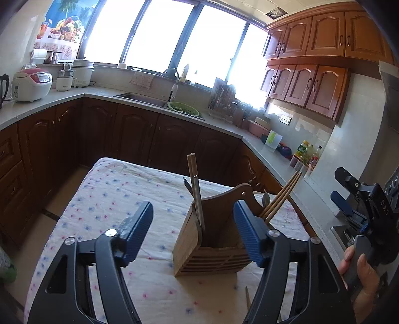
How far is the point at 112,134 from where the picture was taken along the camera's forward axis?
1173 millimetres

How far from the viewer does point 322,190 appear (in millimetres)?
685

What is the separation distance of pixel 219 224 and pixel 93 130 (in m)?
1.344

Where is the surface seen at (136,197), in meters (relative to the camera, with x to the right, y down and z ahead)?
(-0.142, 0.086, 0.365)

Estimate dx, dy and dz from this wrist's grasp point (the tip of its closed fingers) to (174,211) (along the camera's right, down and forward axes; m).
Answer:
(-0.043, 0.086, 0.240)

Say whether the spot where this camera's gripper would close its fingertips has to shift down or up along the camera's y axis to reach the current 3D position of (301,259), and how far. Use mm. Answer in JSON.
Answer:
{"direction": "down", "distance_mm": 19}

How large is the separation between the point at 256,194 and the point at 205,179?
35.29 inches

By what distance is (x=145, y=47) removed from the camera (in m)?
1.416

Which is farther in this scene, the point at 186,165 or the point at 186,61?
the point at 186,61

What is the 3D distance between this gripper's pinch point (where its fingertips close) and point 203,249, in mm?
92

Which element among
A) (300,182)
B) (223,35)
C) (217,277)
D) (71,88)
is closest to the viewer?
(217,277)

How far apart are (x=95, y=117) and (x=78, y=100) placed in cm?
22.3

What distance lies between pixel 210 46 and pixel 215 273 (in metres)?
2.046

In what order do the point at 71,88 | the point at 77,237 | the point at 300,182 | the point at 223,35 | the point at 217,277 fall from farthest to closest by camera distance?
the point at 223,35, the point at 71,88, the point at 300,182, the point at 217,277, the point at 77,237

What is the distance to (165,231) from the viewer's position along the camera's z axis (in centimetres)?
30.8

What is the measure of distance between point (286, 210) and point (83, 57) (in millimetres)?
2548

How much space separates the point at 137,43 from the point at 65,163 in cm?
158.4

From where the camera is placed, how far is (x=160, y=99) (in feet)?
5.069

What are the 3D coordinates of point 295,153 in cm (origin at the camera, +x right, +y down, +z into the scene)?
(91.9, -8.8, 113.9)

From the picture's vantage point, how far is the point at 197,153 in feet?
4.330

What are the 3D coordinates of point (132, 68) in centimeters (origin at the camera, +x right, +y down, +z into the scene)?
(-72.0, -114.9, 149.9)

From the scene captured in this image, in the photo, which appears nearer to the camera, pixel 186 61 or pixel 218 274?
pixel 218 274

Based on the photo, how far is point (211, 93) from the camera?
1456 mm

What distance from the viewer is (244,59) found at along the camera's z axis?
154.4 centimetres

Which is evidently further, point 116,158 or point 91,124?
point 116,158

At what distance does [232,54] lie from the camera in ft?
4.960

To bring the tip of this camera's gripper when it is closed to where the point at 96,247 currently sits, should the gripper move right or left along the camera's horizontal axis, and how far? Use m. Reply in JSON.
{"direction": "left", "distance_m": 0.048}
